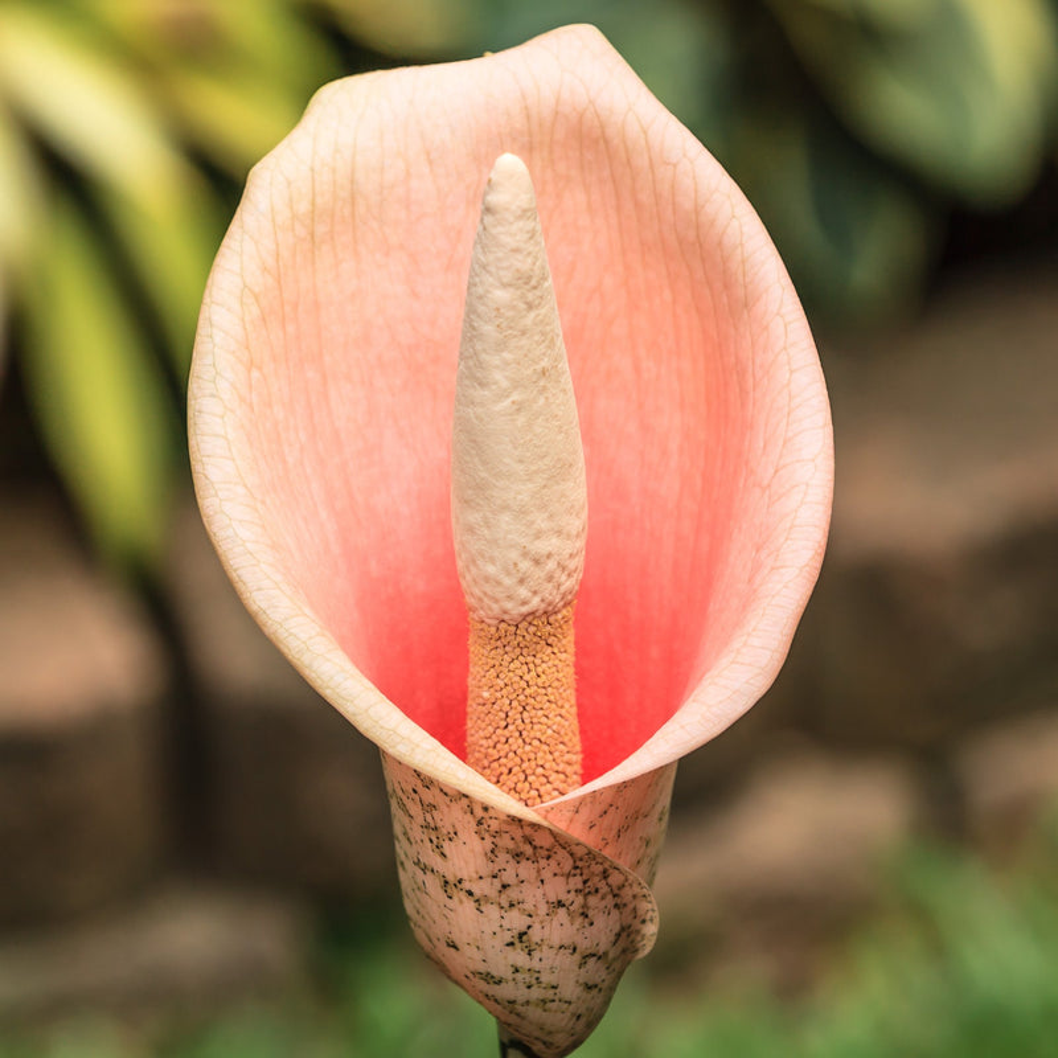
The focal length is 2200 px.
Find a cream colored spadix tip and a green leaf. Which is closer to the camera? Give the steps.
Cream colored spadix tip: pixel (516, 421), depth ~ 34.0 cm
Green leaf: pixel (98, 394), depth ~ 91.1 cm
Comparison: 34.0 < 91.1
Closer to the camera: cream colored spadix tip
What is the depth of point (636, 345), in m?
0.380
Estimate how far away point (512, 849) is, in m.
0.337
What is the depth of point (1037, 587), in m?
1.008
